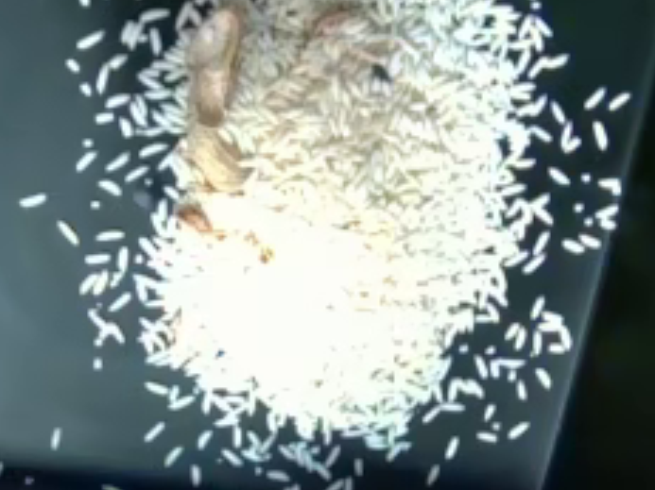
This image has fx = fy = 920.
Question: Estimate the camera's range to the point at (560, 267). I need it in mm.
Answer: Looks like 256 mm.

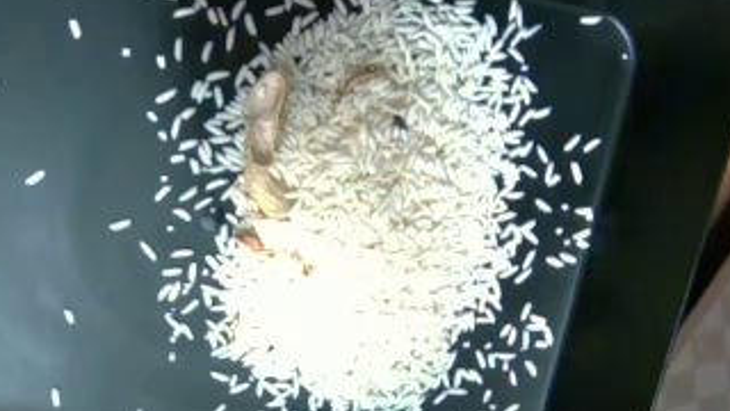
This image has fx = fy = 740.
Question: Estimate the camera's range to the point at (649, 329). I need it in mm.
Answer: Looks like 234 mm.

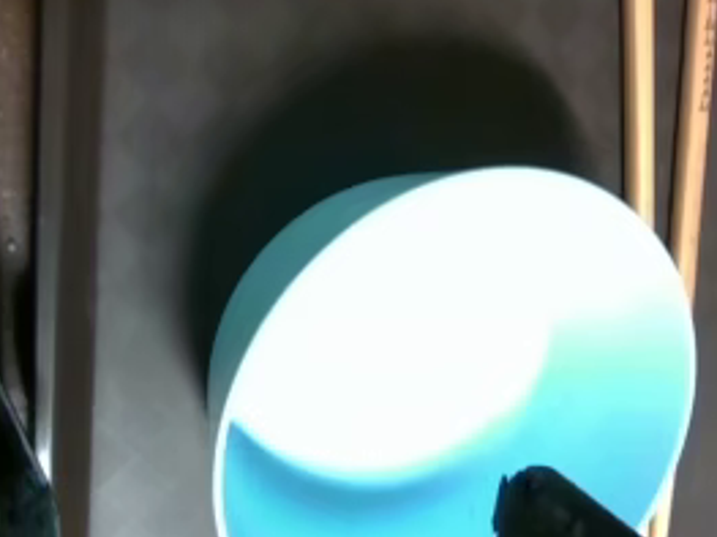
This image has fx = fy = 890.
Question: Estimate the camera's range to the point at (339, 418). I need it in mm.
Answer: Looks like 238 mm.

